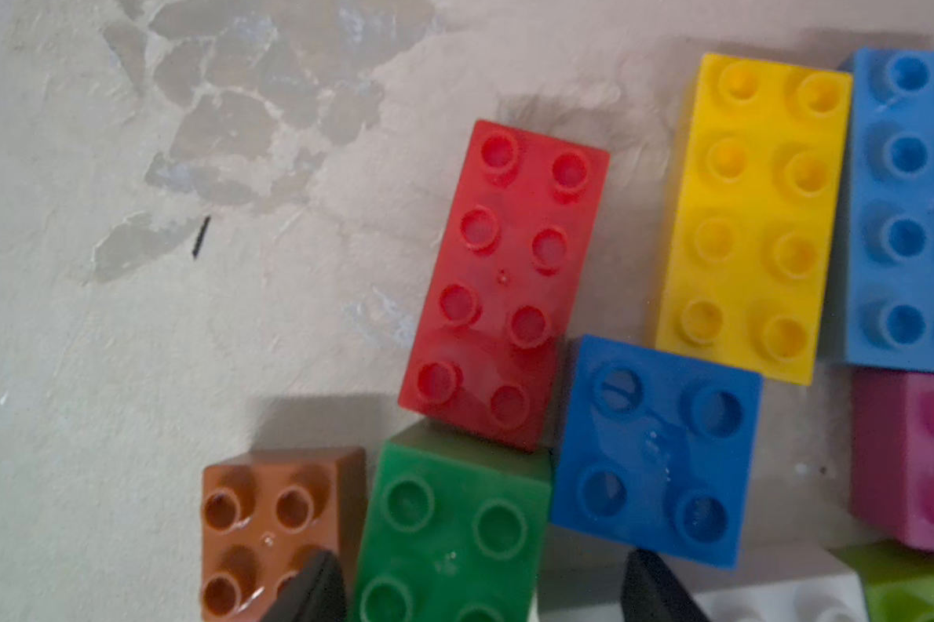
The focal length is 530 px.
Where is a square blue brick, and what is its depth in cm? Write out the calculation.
Position in the image: (654, 449)
Endpoints: (558, 431), (750, 471)
Size in the image = √((750 - 558)² + (471 - 431)²) = 196 px
True size ≈ 3.3 cm
Depth = focal length × true size / size in the image = 530 × 3.3 / 196 = 8.9 cm
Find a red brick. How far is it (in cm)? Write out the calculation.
Position in the image: (504, 286)
Endpoints: (434, 267), (573, 302)
Size in the image = √((573 - 434)² + (302 - 267)²) = 143 px
True size ≈ 3.2 cm
Depth = focal length × true size / size in the image = 530 × 3.2 / 143 = 11.9 cm
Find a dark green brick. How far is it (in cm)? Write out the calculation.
Position in the image: (450, 547)
Endpoints: (366, 529), (539, 565)
Size in the image = √((539 - 366)² + (565 - 529)²) = 177 px
True size ≈ 3.1 cm
Depth = focal length × true size / size in the image = 530 × 3.1 / 177 = 9.3 cm
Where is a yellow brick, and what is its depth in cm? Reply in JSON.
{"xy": [753, 216], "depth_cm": 11.3}
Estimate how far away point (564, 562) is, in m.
0.129
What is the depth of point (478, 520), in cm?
9.0
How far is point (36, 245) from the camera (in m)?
0.152
